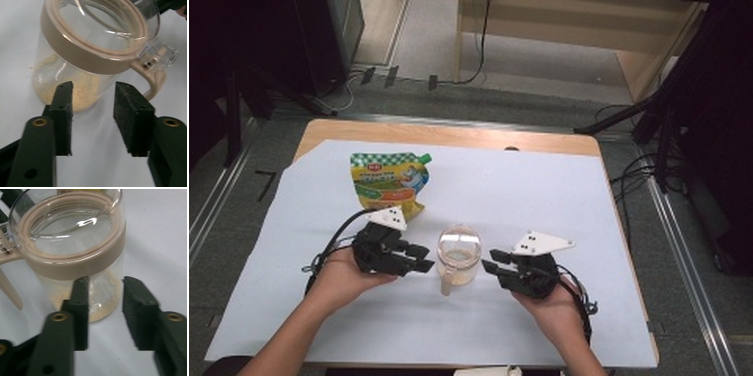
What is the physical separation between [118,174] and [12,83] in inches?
5.63

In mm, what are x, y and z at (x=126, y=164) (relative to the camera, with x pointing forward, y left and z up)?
(179, -34, -74)

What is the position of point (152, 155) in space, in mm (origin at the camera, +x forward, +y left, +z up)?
(75, -25, -26)

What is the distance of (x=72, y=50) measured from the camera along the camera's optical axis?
106 millimetres

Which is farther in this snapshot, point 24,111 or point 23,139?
point 24,111

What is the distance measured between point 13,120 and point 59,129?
0.10 metres

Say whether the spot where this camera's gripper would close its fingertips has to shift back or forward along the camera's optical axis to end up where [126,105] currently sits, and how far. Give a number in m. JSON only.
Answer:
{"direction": "back", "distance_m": 0.023}

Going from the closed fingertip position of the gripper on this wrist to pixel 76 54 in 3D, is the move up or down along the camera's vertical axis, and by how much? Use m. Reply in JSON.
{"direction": "up", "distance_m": 0.027}

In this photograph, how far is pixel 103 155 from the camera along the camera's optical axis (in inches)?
6.84

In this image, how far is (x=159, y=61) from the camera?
0.399 ft

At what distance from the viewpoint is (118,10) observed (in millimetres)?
134

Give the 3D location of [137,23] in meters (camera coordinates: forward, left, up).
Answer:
(0.133, -0.033, 0.053)

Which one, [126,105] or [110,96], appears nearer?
[126,105]

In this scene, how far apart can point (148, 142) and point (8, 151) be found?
62 mm

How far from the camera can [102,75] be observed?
11.8 centimetres

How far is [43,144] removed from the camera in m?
0.06

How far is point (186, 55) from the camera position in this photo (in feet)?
1.04

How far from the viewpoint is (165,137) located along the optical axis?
6.6 centimetres

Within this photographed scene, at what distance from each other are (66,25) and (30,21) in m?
0.14

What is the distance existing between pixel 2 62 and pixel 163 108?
0.21 metres

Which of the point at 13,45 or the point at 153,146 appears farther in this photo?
the point at 13,45

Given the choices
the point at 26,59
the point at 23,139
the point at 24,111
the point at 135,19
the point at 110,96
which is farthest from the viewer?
the point at 110,96

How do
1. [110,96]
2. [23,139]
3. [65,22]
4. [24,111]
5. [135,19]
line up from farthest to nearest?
1. [110,96]
2. [24,111]
3. [135,19]
4. [65,22]
5. [23,139]

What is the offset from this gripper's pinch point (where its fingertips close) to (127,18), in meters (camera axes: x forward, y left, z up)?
(0.022, -0.027, 0.060)

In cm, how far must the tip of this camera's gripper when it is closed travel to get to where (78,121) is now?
7.5

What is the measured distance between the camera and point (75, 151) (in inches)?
6.46

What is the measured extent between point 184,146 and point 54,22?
0.09 metres
